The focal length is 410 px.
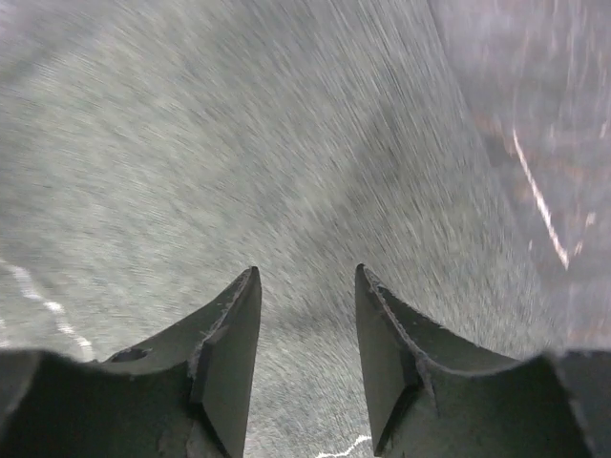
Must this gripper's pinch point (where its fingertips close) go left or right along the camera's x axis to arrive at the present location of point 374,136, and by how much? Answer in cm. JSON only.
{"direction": "right", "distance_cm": 3.0}

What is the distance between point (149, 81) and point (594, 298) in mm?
228

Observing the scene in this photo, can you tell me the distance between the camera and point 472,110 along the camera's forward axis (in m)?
0.18

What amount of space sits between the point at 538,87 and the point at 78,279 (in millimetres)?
227

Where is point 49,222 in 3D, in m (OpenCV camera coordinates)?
(-0.120, -0.003, 0.194)

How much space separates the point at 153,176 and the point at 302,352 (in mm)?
110

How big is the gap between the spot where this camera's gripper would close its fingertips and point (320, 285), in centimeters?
4.8

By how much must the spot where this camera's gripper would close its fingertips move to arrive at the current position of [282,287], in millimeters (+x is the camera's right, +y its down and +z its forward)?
(-12, 11, 48)

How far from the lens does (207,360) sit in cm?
7.3

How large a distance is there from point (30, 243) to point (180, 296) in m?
0.07

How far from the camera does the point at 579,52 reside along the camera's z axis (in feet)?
0.56

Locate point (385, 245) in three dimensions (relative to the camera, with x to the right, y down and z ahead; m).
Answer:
(0.037, 0.008, 0.191)

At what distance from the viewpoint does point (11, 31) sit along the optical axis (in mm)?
176

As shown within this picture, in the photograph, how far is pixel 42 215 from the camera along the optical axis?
193 mm

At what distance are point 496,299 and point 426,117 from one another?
92 millimetres

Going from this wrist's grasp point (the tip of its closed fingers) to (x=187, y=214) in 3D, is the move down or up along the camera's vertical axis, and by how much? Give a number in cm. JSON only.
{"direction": "up", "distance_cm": 2.4}

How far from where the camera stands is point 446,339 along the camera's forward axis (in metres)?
0.08

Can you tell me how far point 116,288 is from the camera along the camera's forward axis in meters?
0.20

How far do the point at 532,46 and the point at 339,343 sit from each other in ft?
0.52

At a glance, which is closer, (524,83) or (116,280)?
(524,83)

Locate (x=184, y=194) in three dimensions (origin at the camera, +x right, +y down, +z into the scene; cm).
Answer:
(-5.5, -1.6, 18.9)

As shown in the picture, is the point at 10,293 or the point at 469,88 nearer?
the point at 469,88

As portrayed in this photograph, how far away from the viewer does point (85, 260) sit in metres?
0.20

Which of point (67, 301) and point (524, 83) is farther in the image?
point (67, 301)

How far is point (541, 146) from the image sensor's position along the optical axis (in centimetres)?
18.0
